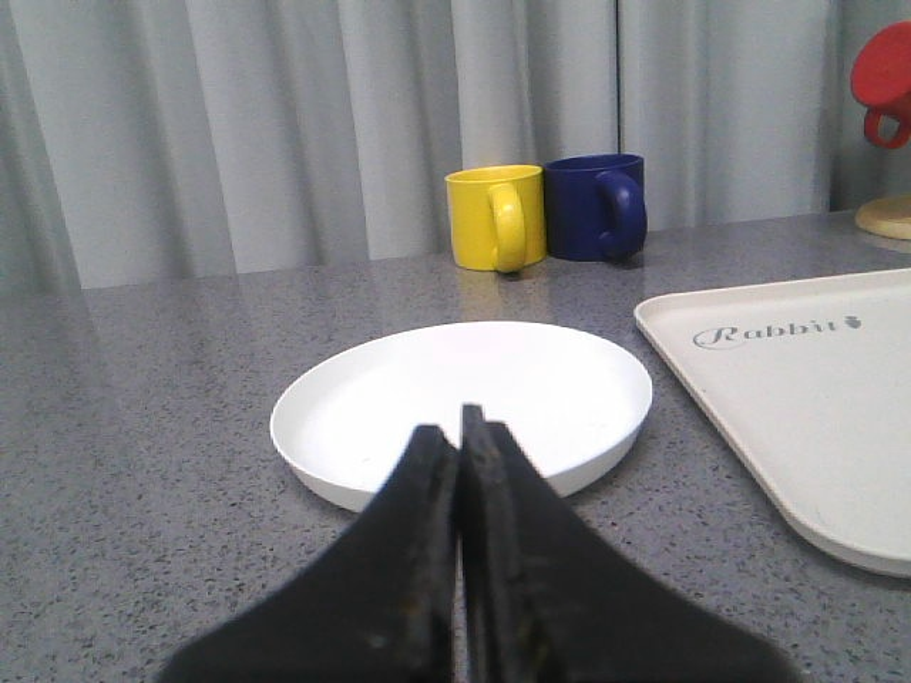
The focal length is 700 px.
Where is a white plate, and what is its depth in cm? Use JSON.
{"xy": [470, 386], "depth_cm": 39.7}
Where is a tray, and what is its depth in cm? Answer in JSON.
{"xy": [810, 386], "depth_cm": 34.7}
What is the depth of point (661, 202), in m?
0.69
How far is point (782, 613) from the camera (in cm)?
21.7
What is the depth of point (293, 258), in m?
0.72
